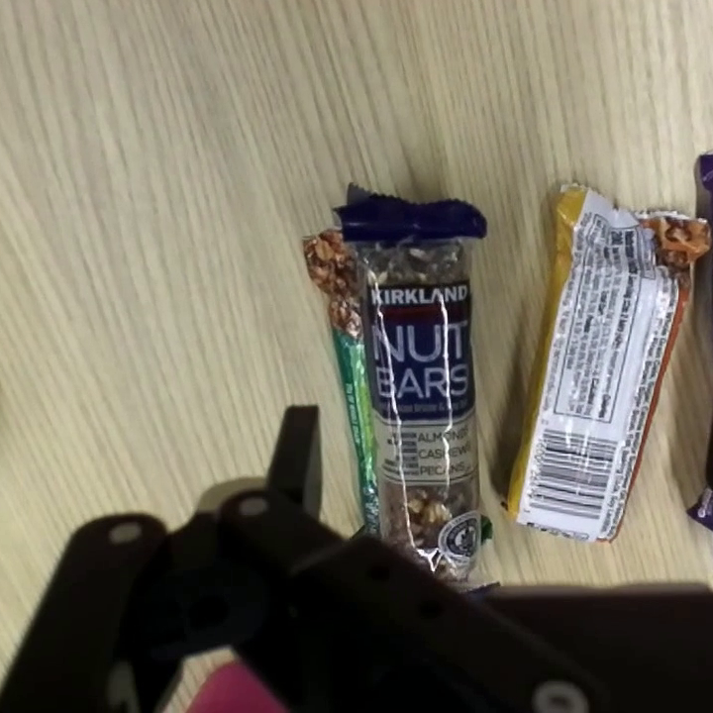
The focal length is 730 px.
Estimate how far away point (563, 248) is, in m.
0.238
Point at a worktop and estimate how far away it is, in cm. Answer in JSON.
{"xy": [137, 248], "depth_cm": 27.3}
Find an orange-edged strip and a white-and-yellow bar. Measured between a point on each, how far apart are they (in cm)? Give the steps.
Orange-edged strip: pixel (677, 243), depth ≈ 23.7 cm
White-and-yellow bar: pixel (593, 365), depth ≈ 24.5 cm
Offset across the image ≈ 4.7 cm
Depth offset = 24.5 - 23.7 = 0.8 cm
Total distance = √(offset across the image² + depth offset²) = √(4.7² + 0.8²) = 4.8 cm
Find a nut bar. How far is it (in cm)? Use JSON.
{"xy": [423, 357], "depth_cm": 23.2}
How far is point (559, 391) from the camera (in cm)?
25.1
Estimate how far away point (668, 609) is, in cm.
9.3
